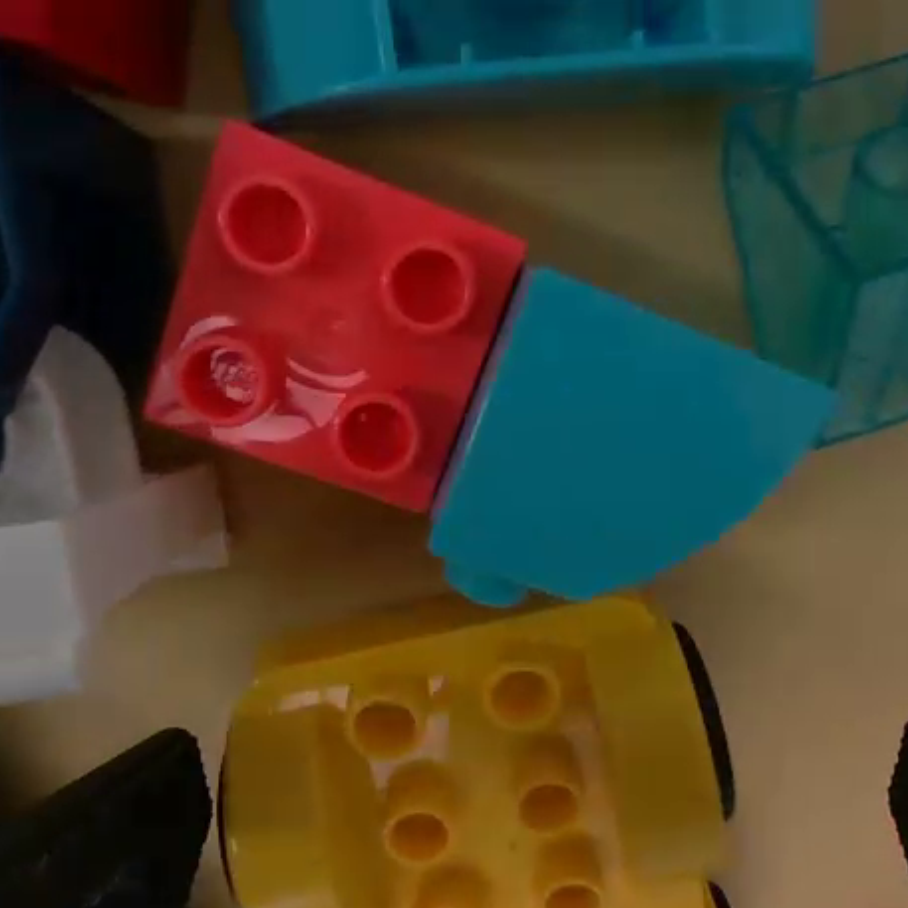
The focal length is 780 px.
- Measure the gap from the fingertips to the curved brick located at <620, 438>. Measure in centimetres.
- 4.3 cm.
